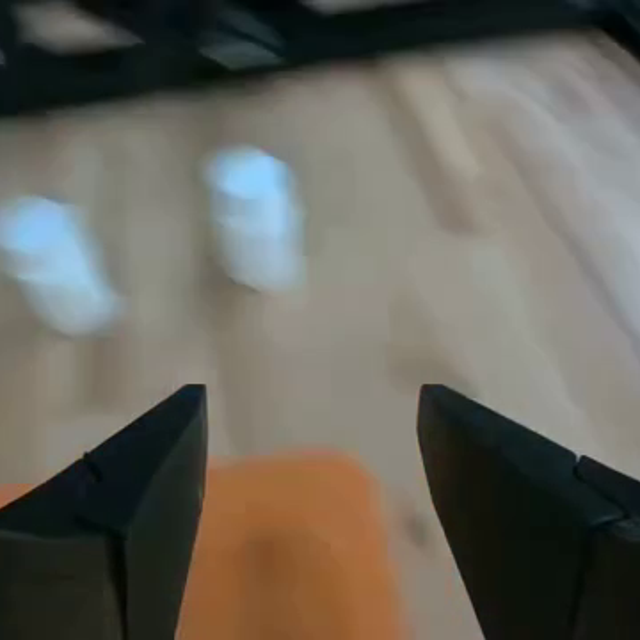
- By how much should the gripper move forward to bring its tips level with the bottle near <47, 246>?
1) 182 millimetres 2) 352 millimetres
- 1)
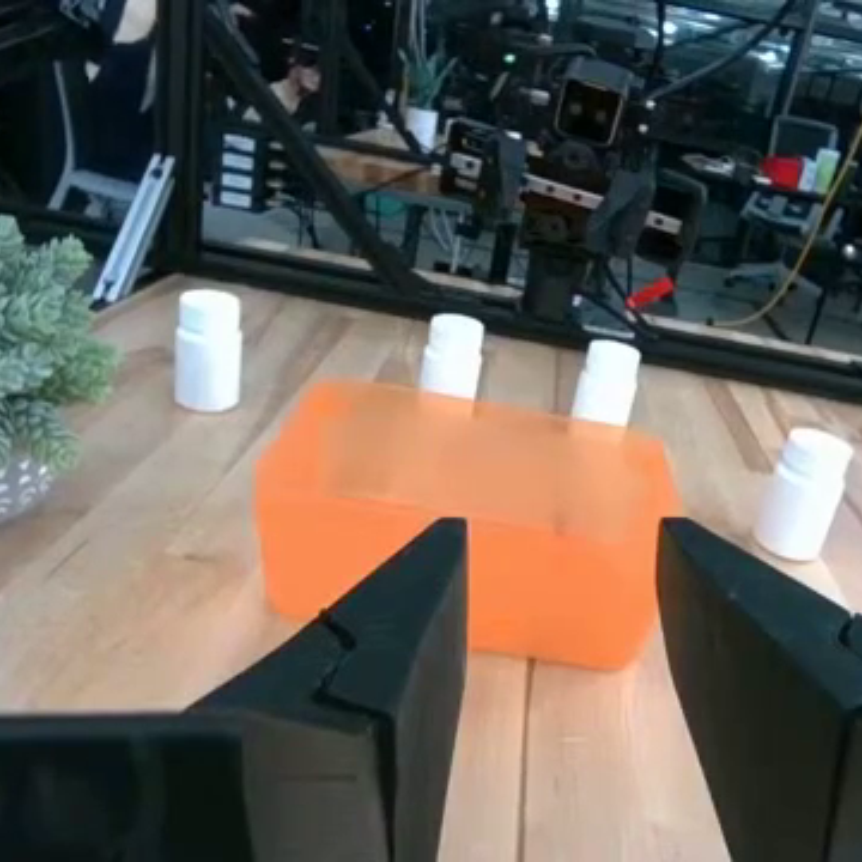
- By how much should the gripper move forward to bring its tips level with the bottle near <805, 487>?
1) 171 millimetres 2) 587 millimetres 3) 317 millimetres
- 3)
